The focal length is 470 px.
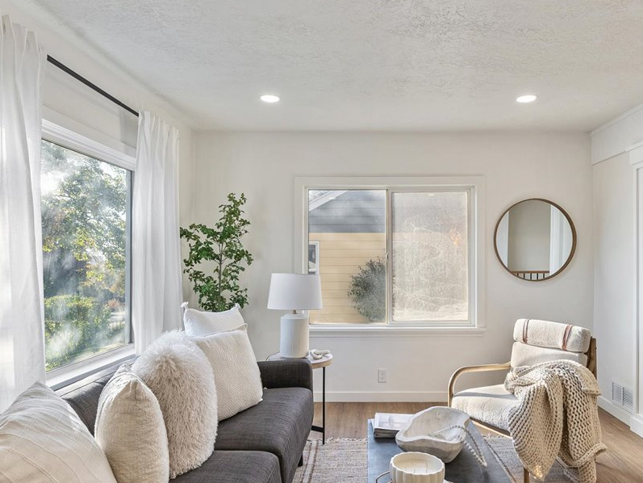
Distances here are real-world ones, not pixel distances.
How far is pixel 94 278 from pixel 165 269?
0.58m

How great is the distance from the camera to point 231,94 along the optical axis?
354 cm

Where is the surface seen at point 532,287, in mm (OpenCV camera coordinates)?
(2013, 433, 4322)

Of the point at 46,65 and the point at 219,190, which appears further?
the point at 219,190

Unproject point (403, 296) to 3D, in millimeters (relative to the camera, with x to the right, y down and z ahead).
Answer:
(809, 532, 4537)

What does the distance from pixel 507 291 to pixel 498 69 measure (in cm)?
221

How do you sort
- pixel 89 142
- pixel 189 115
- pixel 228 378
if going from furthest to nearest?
pixel 189 115, pixel 89 142, pixel 228 378

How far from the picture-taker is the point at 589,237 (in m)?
4.30

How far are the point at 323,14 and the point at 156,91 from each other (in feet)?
5.59

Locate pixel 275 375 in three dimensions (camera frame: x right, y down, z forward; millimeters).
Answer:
(-298, 894, 3173)

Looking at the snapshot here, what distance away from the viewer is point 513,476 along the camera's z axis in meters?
2.80

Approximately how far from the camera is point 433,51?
2681 mm

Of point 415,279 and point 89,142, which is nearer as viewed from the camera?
point 89,142

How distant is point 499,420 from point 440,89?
2.23 meters

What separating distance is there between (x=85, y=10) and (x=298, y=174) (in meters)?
2.37

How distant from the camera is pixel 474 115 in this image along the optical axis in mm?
3884

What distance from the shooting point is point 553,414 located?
8.50 feet

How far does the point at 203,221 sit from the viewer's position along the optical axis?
15.2 feet

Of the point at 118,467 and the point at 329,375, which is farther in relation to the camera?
the point at 329,375

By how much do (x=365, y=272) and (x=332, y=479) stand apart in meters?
2.12

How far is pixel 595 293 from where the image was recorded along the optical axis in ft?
13.8

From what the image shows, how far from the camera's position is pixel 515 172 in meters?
4.38

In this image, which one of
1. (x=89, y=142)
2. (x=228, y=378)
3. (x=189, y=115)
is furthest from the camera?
(x=189, y=115)
